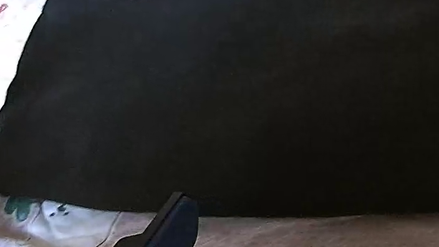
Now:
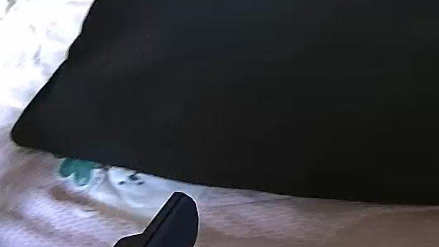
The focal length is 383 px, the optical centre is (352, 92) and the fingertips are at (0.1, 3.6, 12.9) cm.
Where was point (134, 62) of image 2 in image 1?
[61, 94]
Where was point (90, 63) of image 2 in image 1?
[26, 100]
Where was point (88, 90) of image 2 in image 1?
[24, 128]
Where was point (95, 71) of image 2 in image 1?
[32, 107]
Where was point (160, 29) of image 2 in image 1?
[85, 56]
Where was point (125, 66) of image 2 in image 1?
[53, 99]
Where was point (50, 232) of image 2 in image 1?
out of view
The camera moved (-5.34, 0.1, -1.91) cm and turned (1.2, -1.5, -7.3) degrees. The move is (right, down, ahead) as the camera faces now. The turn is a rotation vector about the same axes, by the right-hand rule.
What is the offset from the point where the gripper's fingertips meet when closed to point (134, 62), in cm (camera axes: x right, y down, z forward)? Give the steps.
In image 1: (61, 94)
Lens distortion: too large to triangulate
Estimated depth ≈ 26.5 cm
Right of the camera ≈ -17.1 cm
Down from the camera ≈ -2.3 cm
Offset = (right, down, depth) - fingertips = (-17.1, -2.3, 26.5) - (0.1, 3.6, 12.9) = (-17.2, -5.9, 13.6) cm
Is that point where the fingertips would close? no
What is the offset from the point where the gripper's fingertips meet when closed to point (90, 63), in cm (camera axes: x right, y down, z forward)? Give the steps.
In image 1: (26, 100)
Lens distortion: too large to triangulate
Estimated depth ≈ 26.1 cm
Right of the camera ≈ -21.6 cm
Down from the camera ≈ -2.4 cm
Offset = (right, down, depth) - fingertips = (-21.6, -2.4, 26.1) - (0.1, 3.6, 12.9) = (-21.7, -6.0, 13.2) cm
Is that point where the fingertips would close? no
